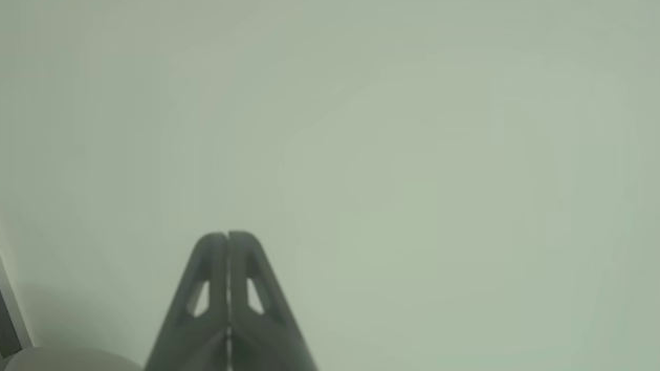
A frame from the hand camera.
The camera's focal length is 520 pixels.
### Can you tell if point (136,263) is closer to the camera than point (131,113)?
no

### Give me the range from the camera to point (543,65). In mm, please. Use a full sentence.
The range from the camera to point (543,65) is 699 mm.

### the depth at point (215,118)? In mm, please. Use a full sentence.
In camera coordinates, point (215,118) has a depth of 686 mm.

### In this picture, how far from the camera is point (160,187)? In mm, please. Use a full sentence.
The distance from the camera to point (160,187) is 732 mm.

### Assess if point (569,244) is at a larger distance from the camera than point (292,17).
yes

